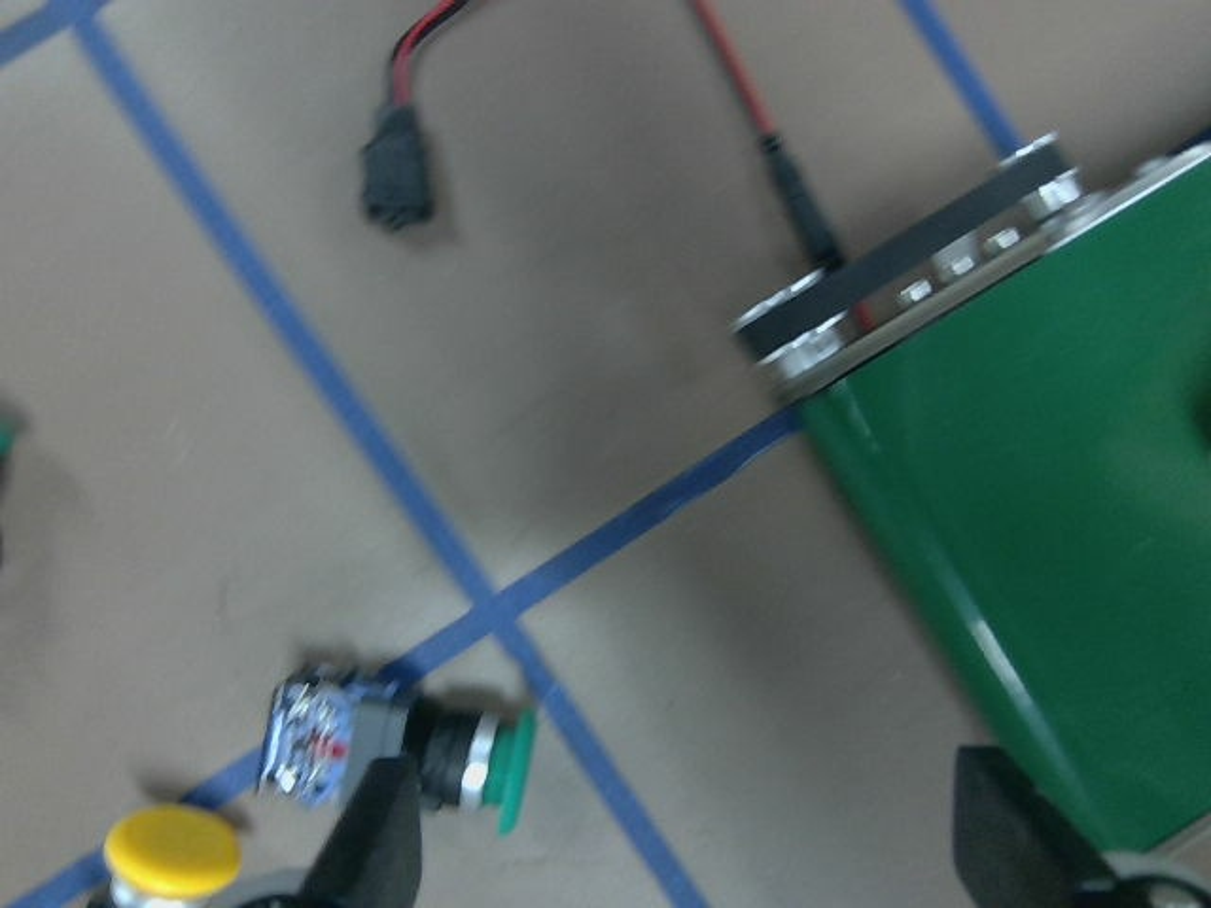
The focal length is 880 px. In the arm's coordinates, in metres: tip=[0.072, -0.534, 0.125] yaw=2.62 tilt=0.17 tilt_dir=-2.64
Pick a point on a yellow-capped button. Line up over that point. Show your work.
Yellow-capped button: pixel (175, 850)
Going straight down, the gripper lands at: (616, 643)
Error right in the picture ≈ -0.134 m
Error up in the picture ≈ -0.052 m
Picture right, in the arm's axes = (cos(yaw), sin(yaw)) = (cos(2.62), sin(2.62)) = (-0.867, 0.498)
Picture up, in the arm's axes = (-sin(yaw), cos(yaw)) = (-0.498, -0.867)
Move = error right × picture right + error up × picture up = -0.134 × (-0.867, 0.498) + (-0.052) × (-0.498, -0.867) = (0.142, -0.022) m
Goal = tip + move = (0.072, -0.534) + (0.142, -0.022) = (0.214, -0.556) m
Length of the move = √(0.142² + (-0.022)²) = 0.144 m
Lined up already (within 0.02 m)? 0.144 ≥ 0.02, so no
